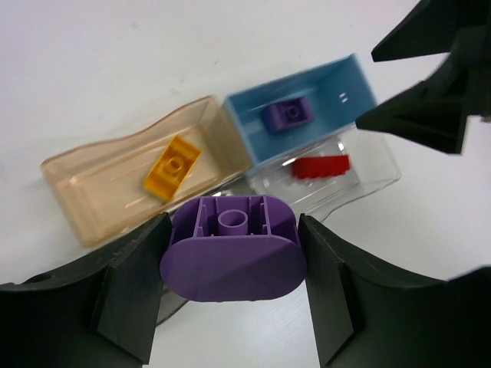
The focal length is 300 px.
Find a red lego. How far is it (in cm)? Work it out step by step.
Location: (323, 166)
Endpoints: (292, 168), (350, 165)
Apparent span = √((350 − 292)² + (168 − 165)²) = 58 px
Actual span ≈ 6.9 cm
Depth = focal length × actual span / apparent span = 300 × 6.9 / 58 = 35.7 cm
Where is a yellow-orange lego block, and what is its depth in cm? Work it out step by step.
Location: (166, 176)
Endpoints: (155, 194), (188, 142)
Apparent span = √((188 − 155)² + (194 − 142)²) = 62 px
Actual span ≈ 6.1 cm
Depth = focal length × actual span / apparent span = 300 × 6.1 / 62 = 29.5 cm
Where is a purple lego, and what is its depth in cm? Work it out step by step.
Location: (235, 249)
Endpoints: (166, 250), (301, 246)
Apparent span = √((301 − 166)² + (250 − 246)²) = 135 px
Actual span ≈ 5.2 cm
Depth = focal length × actual span / apparent span = 300 × 5.2 / 135 = 11.6 cm
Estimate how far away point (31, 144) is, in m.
0.292
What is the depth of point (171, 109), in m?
0.340
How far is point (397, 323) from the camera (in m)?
0.054
